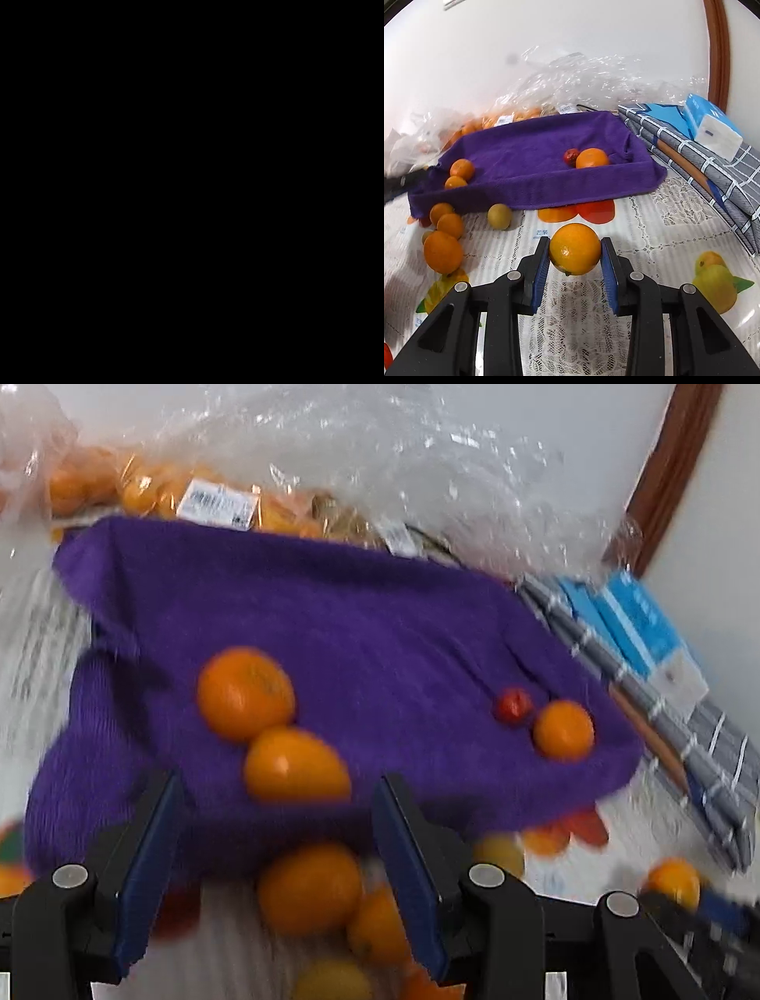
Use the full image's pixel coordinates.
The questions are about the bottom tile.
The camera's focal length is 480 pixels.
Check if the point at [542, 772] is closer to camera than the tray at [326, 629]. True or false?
True.
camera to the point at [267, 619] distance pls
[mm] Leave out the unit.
278
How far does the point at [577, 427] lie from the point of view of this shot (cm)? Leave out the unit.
54.0
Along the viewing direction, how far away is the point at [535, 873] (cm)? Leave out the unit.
22.6
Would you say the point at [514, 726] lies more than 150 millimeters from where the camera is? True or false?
True.
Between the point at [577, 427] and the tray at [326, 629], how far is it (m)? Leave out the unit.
0.504
